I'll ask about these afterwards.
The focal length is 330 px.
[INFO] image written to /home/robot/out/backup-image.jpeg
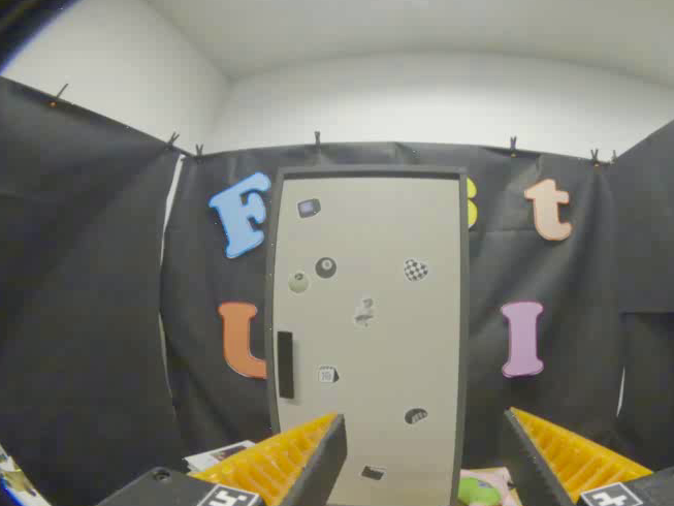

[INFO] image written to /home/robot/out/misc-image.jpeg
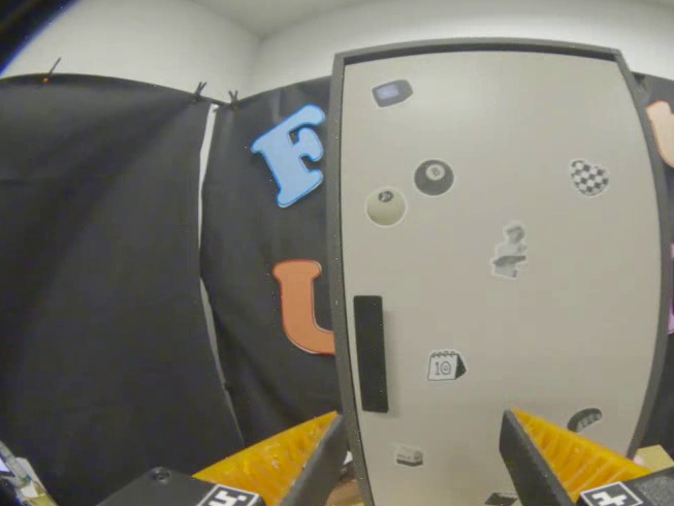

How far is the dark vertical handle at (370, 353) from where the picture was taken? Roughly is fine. about 34 cm
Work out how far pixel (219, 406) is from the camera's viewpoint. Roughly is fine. about 95 cm
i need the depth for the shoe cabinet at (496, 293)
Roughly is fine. about 30 cm
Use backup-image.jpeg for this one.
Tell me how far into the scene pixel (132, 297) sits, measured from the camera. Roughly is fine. about 109 cm
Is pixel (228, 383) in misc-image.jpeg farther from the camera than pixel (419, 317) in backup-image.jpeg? yes
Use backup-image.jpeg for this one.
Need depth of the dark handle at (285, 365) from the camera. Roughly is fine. about 60 cm
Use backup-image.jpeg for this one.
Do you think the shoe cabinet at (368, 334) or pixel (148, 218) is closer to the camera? the shoe cabinet at (368, 334)
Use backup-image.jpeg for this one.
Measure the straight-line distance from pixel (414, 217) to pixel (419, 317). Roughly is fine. about 22 cm
